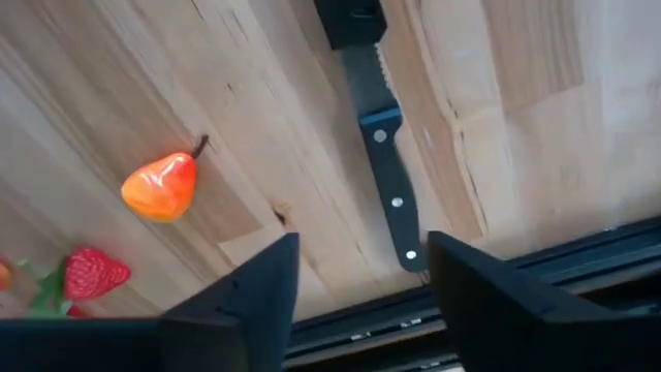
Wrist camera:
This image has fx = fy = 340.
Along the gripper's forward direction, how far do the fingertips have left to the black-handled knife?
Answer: Roughly 2 inches.
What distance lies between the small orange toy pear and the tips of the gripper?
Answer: The gap is 4 inches.
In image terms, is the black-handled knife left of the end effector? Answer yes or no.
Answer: No.
